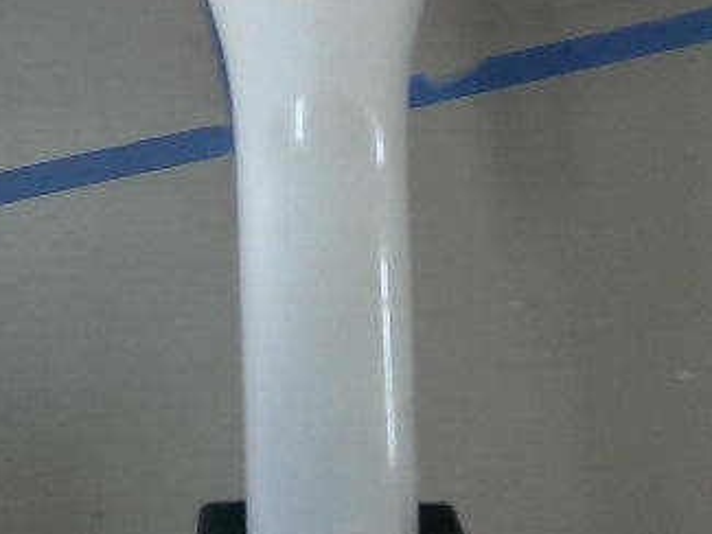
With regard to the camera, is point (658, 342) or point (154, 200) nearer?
point (154, 200)

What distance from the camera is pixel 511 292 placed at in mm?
329

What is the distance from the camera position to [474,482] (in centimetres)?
35.3

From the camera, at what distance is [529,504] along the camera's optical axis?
0.358 meters

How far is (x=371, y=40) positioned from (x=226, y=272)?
197mm

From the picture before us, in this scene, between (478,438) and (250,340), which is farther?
(478,438)

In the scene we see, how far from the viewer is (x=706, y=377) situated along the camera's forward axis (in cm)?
34.7

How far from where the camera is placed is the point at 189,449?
338 millimetres

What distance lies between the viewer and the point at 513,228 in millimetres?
321

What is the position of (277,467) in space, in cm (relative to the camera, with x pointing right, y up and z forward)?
(-1.0, -2.6, 13.3)

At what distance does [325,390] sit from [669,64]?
215 mm

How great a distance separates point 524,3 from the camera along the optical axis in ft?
0.969

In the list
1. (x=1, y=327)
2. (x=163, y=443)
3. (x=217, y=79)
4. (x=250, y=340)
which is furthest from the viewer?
(x=163, y=443)

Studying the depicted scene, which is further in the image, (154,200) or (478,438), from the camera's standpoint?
(478,438)

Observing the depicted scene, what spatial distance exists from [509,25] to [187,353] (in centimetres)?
14.2

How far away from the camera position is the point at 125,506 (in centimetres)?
34.3

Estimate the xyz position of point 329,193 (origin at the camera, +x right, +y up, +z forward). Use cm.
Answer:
(-0.3, 0.9, 12.7)

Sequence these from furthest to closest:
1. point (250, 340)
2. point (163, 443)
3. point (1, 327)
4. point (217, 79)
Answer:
point (163, 443), point (1, 327), point (217, 79), point (250, 340)

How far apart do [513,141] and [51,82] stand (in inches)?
5.46

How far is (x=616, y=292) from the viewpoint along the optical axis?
1.091ft

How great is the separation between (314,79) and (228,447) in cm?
23.2

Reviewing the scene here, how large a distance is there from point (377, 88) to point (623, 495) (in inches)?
10.56

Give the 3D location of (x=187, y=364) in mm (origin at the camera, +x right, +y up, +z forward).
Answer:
(-54, -31, 326)
